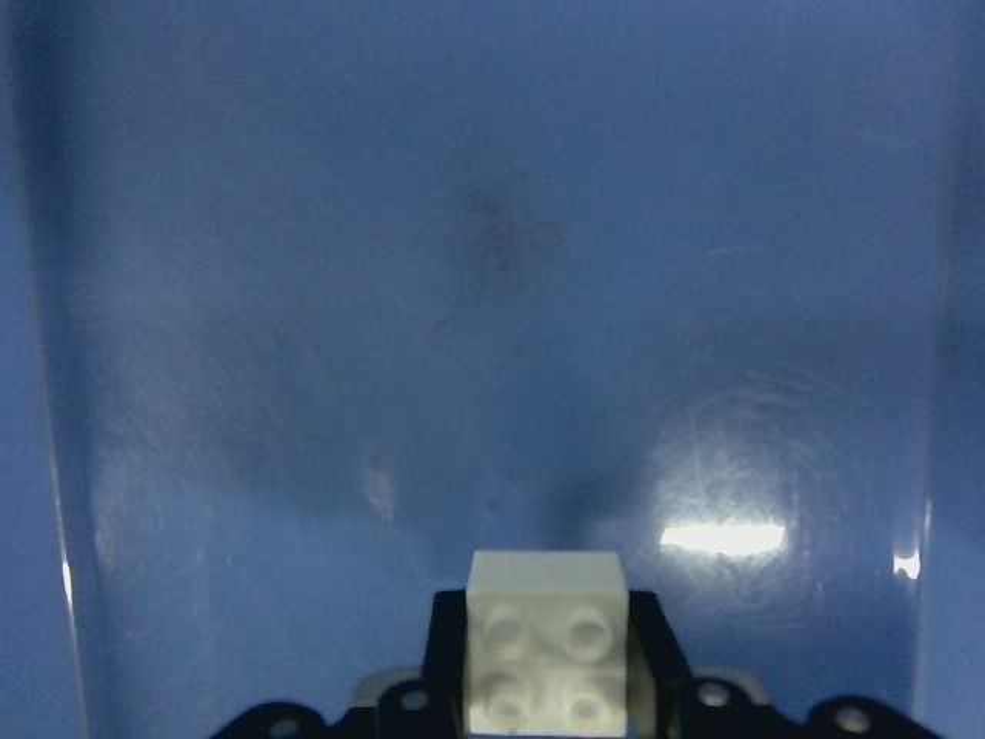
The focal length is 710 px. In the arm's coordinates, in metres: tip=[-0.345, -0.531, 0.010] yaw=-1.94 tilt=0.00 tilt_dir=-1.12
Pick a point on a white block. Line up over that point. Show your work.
White block: pixel (547, 641)
Where the gripper would land: (551, 628)
Offset right in the picture ≈ -0.002 m
Offset up in the picture ≈ 0.008 m
Picture right, in the arm's axes = (cos(yaw), sin(yaw)) = (cos(-1.94), sin(-1.94)) = (-0.361, -0.933)
Picture up, in the arm's axes = (-sin(yaw), cos(yaw)) = (0.933, -0.361)
Move = offset right × picture right + offset up × picture up = -0.002 × (-0.361, -0.933) + 0.008 × (0.933, -0.361) = (0.008, -0.001) m
Goal = tip + move = (-0.345, -0.531) + (0.008, -0.001) = (-0.337, -0.532) m
Distance to move = √(0.008² + (-0.001)²) = 0.008 m
Already lined up (within 0.02 m)? 0.008 < 0.02, so yes
